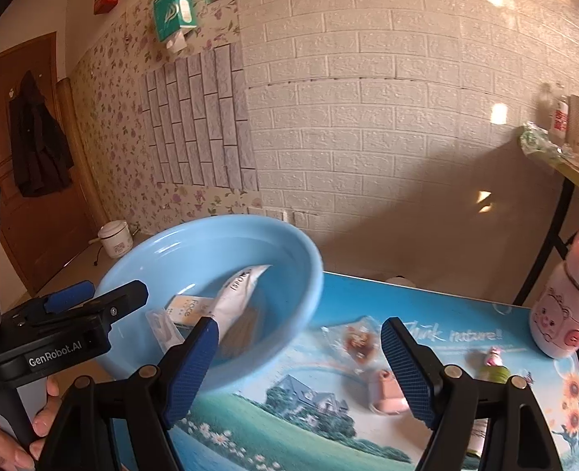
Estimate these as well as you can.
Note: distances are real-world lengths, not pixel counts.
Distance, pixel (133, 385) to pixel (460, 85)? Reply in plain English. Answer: Just about 823 millimeters.
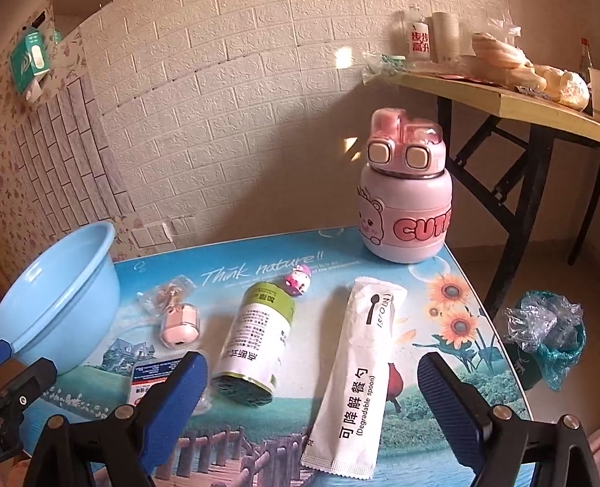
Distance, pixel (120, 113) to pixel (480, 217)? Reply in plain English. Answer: Just about 1334 millimeters.
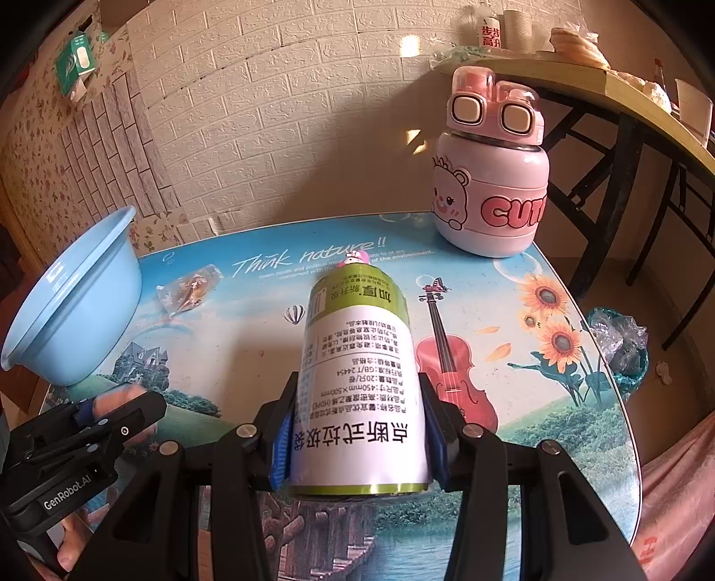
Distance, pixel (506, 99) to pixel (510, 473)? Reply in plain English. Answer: Just about 210 millimeters.
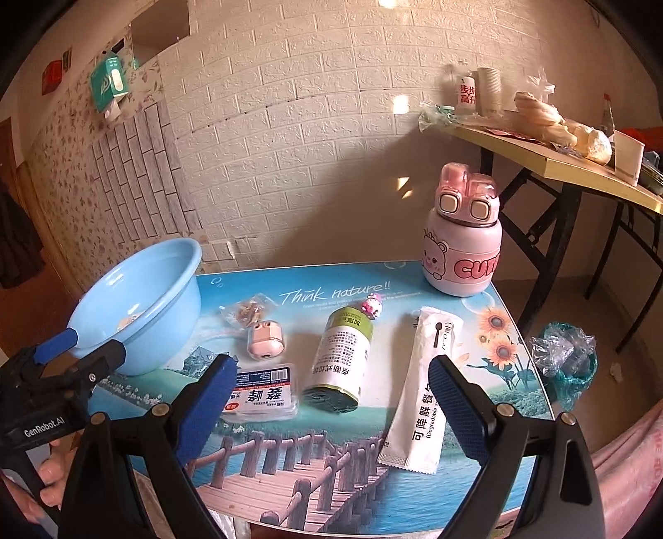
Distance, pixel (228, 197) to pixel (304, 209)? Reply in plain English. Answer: Just about 298 millimeters.
